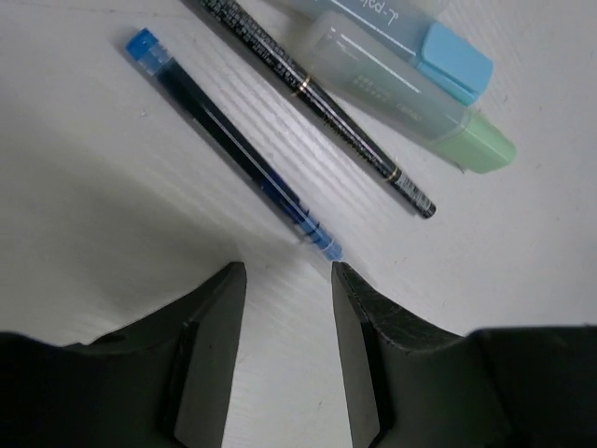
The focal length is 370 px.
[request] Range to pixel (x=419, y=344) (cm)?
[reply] roughly 7 cm
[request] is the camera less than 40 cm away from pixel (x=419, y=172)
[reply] yep
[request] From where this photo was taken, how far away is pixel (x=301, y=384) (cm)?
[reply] roughly 19 cm
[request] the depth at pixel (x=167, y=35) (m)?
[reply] roughly 0.11 m
